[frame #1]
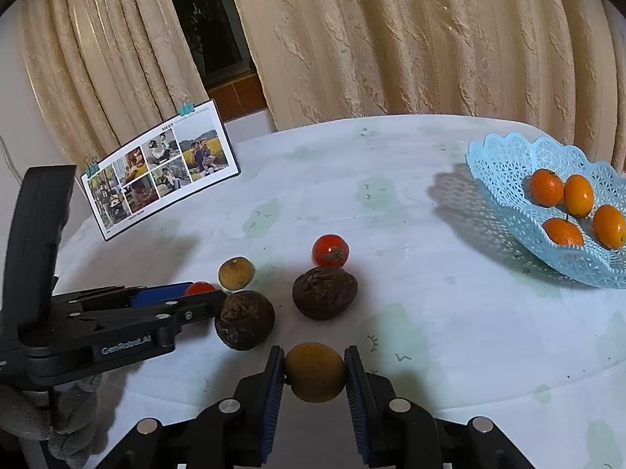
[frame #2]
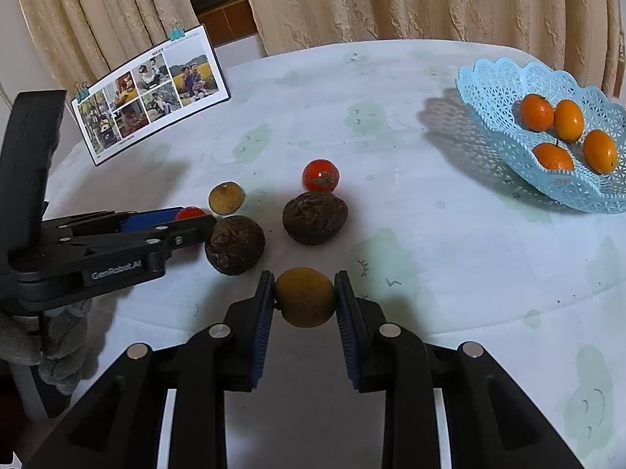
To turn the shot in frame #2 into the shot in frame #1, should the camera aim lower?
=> no
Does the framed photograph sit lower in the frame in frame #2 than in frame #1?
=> no
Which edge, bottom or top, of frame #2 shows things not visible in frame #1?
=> bottom
